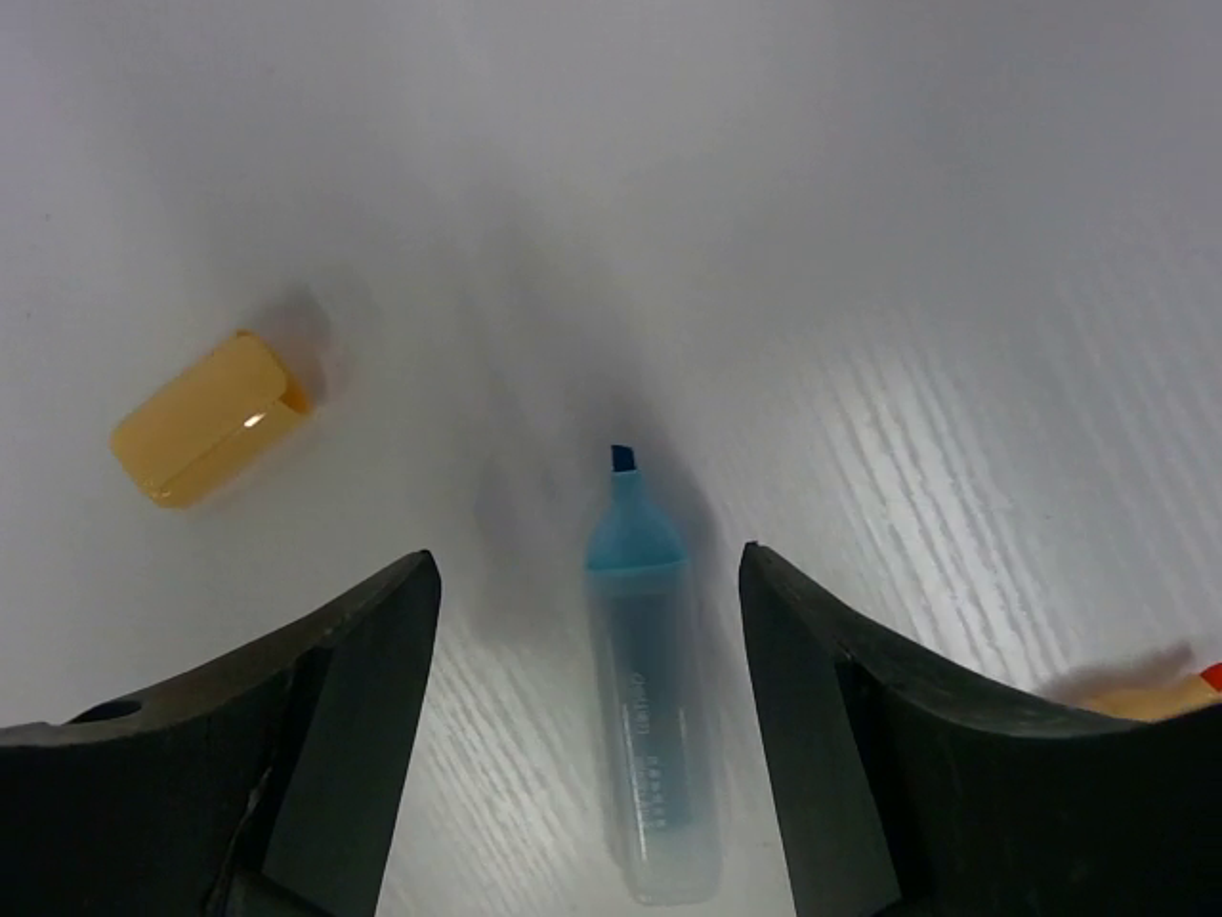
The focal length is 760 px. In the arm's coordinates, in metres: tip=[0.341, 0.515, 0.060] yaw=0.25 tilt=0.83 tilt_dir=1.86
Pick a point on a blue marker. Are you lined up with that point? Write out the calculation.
Blue marker: pixel (638, 572)
Spot straight below the gripper: (593, 551)
Gap right in the image ≈ 0.009 m
Gap up in the image ≈ -0.004 m
Image right, in the arm's axes = (cos(yaw), sin(yaw)) = (cos(0.25), sin(0.25)) = (0.969, 0.247)
Image up, in the arm's axes = (-sin(yaw), cos(yaw)) = (-0.247, 0.969)
Move = gap right * image right + gap up * image up = 0.009 * (0.969, 0.247) + (-0.004) * (-0.247, 0.969) = (0.010, -0.002) m
Target = tip + move = (0.341, 0.515) + (0.010, -0.002) = (0.351, 0.513) m
Distance to move = sqrt(0.010^2 + (-0.002)^2) = 0.010 m
Lined up (within 0.02 m)? 0.010 < 0.02, so yes
